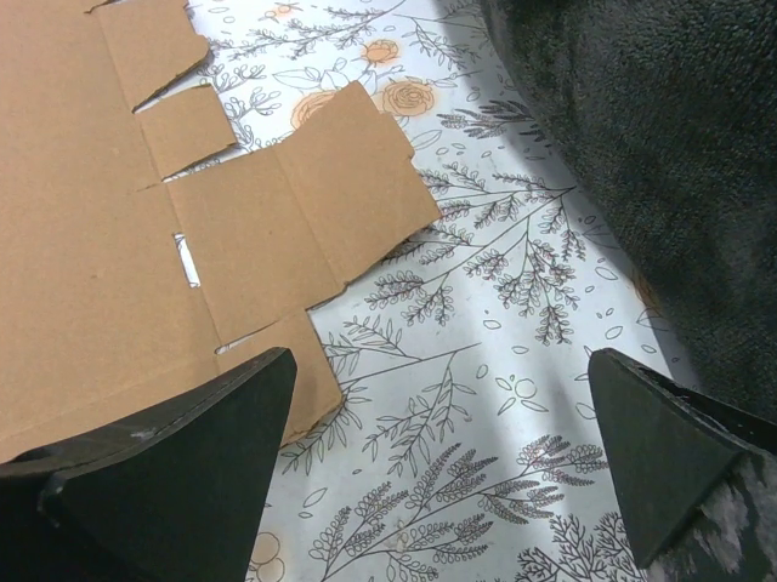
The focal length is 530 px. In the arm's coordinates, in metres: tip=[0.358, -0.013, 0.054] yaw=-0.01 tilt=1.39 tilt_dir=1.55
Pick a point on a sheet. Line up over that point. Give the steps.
Sheet: at (443, 485)
Going straight down, the gripper lands at: (435, 415)
Gap right in the picture: about 0.003 m
Gap up in the picture: about -0.025 m
Picture right, in the arm's axes = (cos(yaw), sin(yaw)) = (cos(-0.01), sin(-0.01)) = (1.000, -0.010)
Picture up, in the arm's axes = (-sin(yaw), cos(yaw)) = (0.010, 1.000)
Move = gap right * picture right + gap up * picture up = 0.003 * (1.000, -0.010) + (-0.025) * (0.010, 1.000) = (0.003, -0.025) m
New position = tip + move = (0.358, -0.013) + (0.003, -0.025) = (0.361, -0.038) m
Distance to move = sqrt(0.003^2 + (-0.025)^2) = 0.025 m
Lined up already (within 0.02 m)? 0.025 >= 0.02, so no
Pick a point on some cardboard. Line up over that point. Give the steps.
Cardboard: at (75, 332)
Going straight down, the gripper lands at: (435, 415)
Gap right in the picture: about -0.139 m
Gap up in the picture: about 0.030 m
Picture right, in the arm's axes = (cos(yaw), sin(yaw)) = (cos(-0.01), sin(-0.01)) = (1.000, -0.010)
Picture up, in the arm's axes = (-sin(yaw), cos(yaw)) = (0.010, 1.000)
Move = gap right * picture right + gap up * picture up = -0.139 * (1.000, -0.010) + 0.030 * (0.010, 1.000) = (-0.139, 0.031) m
New position = tip + move = (0.358, -0.013) + (-0.139, 0.031) = (0.219, 0.018) m
Distance to move = sqrt((-0.139)^2 + 0.031^2) = 0.142 m
Lined up already (within 0.02 m)? 0.142 >= 0.02, so no
